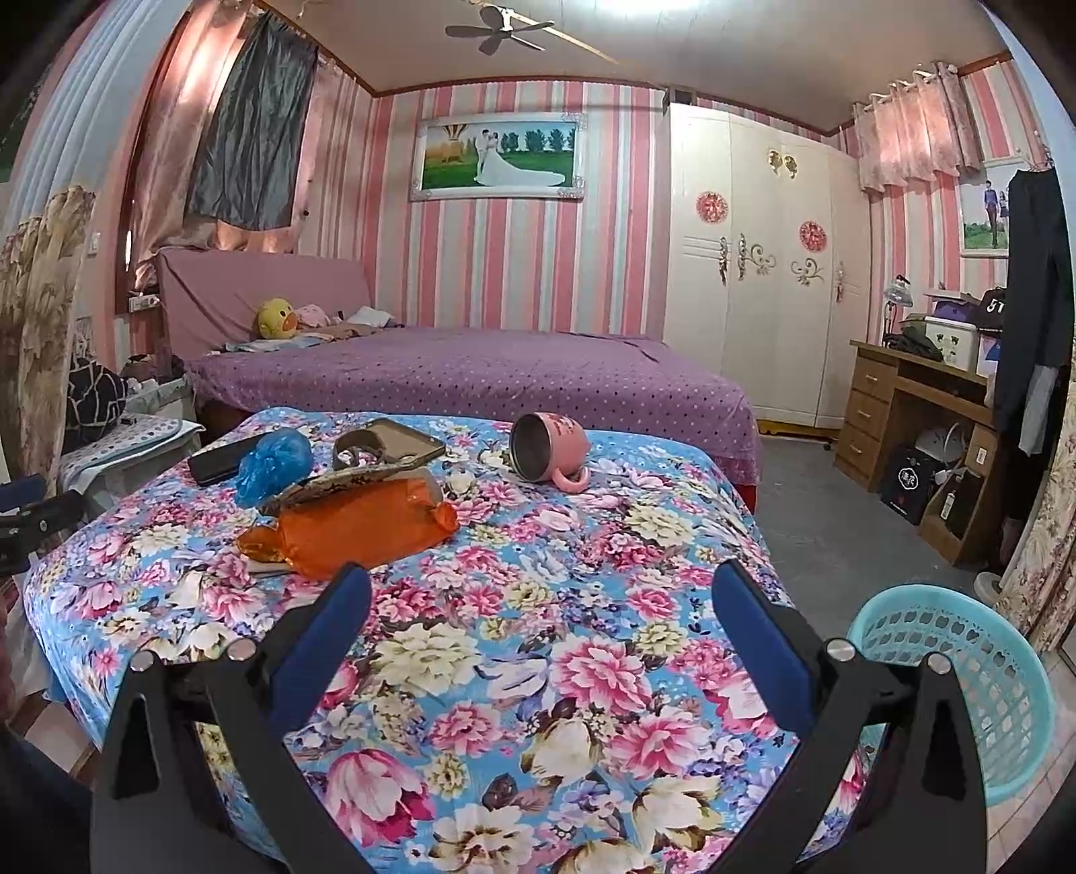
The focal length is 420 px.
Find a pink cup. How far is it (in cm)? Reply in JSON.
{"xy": [549, 448], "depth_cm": 44.0}
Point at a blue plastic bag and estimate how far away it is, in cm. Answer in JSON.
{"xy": [273, 464], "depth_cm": 27.7}
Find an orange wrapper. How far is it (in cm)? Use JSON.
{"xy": [357, 525], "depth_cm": 29.3}
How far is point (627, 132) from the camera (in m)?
2.420
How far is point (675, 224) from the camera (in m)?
2.123
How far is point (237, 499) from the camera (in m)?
0.253
